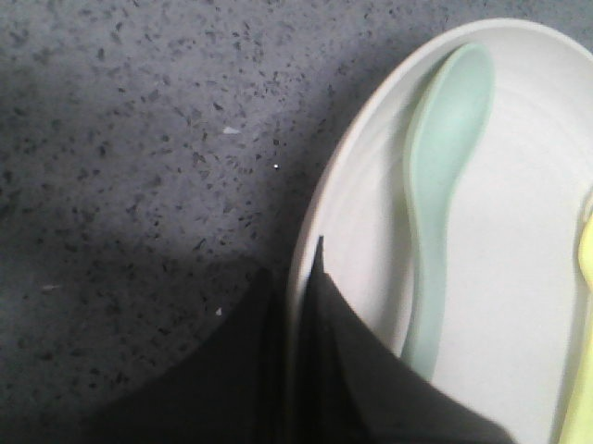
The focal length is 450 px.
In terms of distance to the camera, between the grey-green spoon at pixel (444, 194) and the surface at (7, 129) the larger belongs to the grey-green spoon at pixel (444, 194).
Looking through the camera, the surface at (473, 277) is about 7.3 inches away.
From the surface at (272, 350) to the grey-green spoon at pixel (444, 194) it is 4.1 inches.
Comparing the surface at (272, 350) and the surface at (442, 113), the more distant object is the surface at (442, 113).
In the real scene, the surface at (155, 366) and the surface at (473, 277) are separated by 5.0 inches, point to point.
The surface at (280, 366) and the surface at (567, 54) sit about 6.6 inches from each other.
